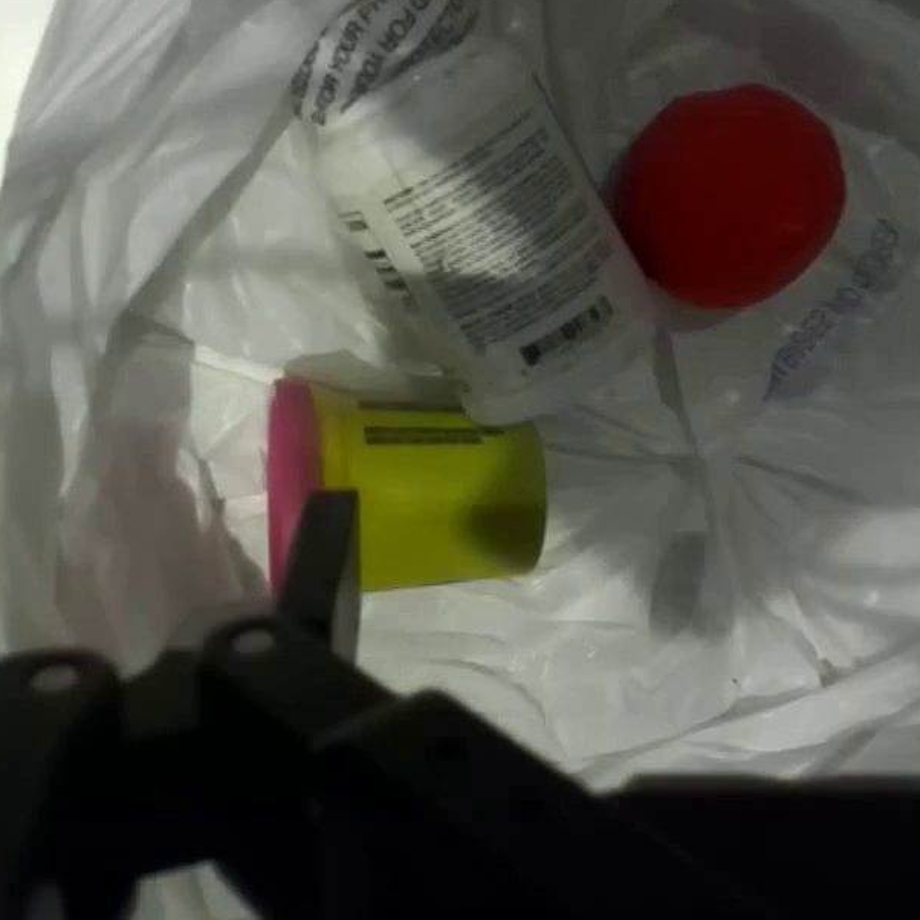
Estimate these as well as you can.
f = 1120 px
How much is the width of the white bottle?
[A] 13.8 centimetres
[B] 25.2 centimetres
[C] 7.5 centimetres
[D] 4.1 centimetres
D
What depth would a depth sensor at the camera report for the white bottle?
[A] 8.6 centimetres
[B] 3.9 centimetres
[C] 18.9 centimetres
C
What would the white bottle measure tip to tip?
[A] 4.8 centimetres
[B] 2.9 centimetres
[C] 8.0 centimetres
C
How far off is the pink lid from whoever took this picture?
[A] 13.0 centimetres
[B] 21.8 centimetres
B
